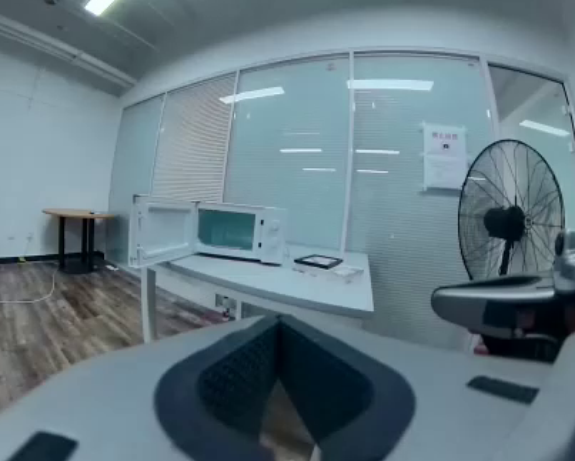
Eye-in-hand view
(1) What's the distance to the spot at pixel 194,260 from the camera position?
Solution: about 88 centimeters
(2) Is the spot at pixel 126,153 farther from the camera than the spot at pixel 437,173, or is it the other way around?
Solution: the spot at pixel 126,153
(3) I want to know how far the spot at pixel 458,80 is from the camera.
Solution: about 116 centimeters
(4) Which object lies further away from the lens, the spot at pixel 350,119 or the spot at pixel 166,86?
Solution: the spot at pixel 166,86
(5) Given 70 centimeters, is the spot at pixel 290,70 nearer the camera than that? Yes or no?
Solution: no
